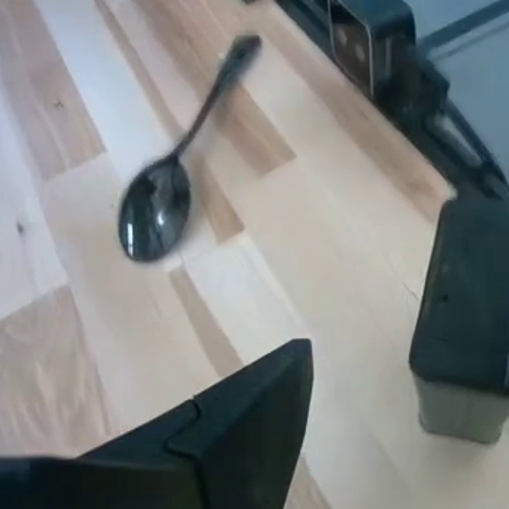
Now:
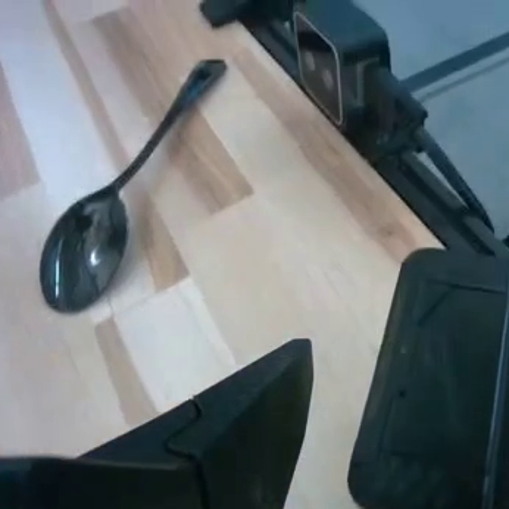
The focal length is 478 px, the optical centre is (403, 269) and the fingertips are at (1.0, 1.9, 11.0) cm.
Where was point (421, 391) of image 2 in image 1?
[459, 297]
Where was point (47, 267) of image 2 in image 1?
[123, 225]
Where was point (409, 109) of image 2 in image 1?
[434, 81]
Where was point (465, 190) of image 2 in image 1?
[482, 149]
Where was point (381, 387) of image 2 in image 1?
[430, 295]
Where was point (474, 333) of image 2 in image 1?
[498, 258]
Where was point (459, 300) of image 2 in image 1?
[485, 237]
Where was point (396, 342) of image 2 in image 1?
[440, 262]
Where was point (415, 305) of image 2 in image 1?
[453, 236]
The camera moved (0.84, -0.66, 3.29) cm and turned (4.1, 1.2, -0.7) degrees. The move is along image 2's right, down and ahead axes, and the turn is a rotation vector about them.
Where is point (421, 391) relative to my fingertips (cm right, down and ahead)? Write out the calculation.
Match in image 1: (459, 297)
Lens distortion: small
Corrected for the turn = (459, 297) rotated by (-4.1, -1.2, 0.7) degrees = (449, 332)
Disparity in y = 332 − 391 = -59 px
Pixels from centre = 332 − 269 = 63 px
Depth = (focal length × move down − pixels from centre × move ahead) ÷ disparity = (478 × (-0.66) − 63 × 3.29) ÷ (-59) = (-315.48 − 207.27) ÷ (-59) = -522.75 ÷ (-59) = 8.9 cm
Right of the camera = (x − centre x) × depth ÷ focal length = (421 − 403) × 8.9 ÷ 478 = 0.3 cm
Down from the camera = (y − centre y) × depth ÷ focal length = (391 − 269) × 8.9 ÷ 478 = 2.3 cm
From the fingertips = (right, down, depth) − fingertips = (0.3, 2.3, 8.9) − (1.0, 1.9, 11.0) = (-0.7, 0.4, -2.1) cm
Would closing now pinch that exact spot? yes
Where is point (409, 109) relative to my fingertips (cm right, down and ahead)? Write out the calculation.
Match in image 1: (434, 81)
Lens distortion: small
Corrected for the turn = (434, 81) rotated by (-4.1, -1.2, 0.7) degrees = (425, 120)
Disparity in x = 425 − 409 = 16 px
Pixels from centre = 425 − 403 = 22 px
Depth = (focal length × move right − pixels from centre × move ahead) ÷ disparity = (478 × 0.84 − 22 × 3.29) ÷ 16 = (401.52 − 72.38) ÷ 16 = 329.14 ÷ 16 = 20.6 cm
Right of the camera = (x − centre x) × depth ÷ focal length = (409 − 403) × 20.6 ÷ 478 = 0.3 cm
Down from the camera = (y − centre y) × depth ÷ focal length = (109 − 269) × 20.6 ÷ 478 = -6.9 cm
From the fingertips = (right, down, depth) − fingertips = (0.3, -6.9, 20.6) − (1.0, 1.9, 11.0) = (-0.7, -8.8, 9.6) cm
Would closing now pinch that exact spot? no
